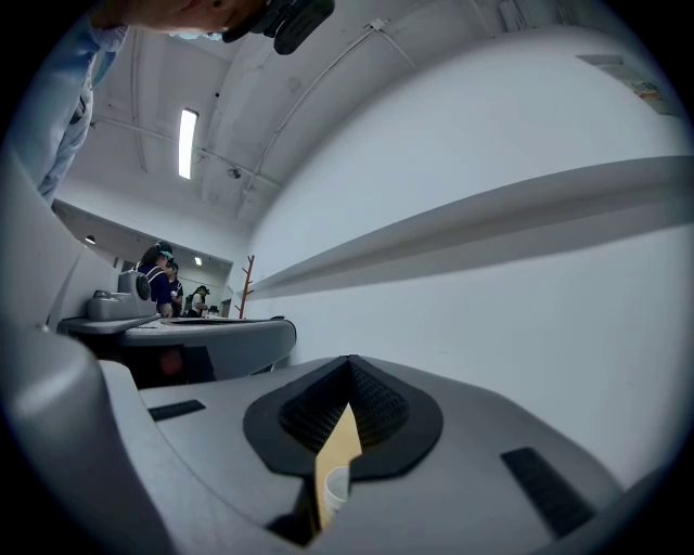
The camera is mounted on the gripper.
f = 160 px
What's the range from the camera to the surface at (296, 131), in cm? roughly 151.1 cm
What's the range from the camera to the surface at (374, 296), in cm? roughly 72.5 cm
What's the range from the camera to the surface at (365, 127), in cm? roughly 92.4 cm
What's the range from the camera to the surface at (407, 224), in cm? roughly 54.2 cm
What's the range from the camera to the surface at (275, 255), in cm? roughly 140.3 cm
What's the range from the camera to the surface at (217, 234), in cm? roughly 286.3 cm
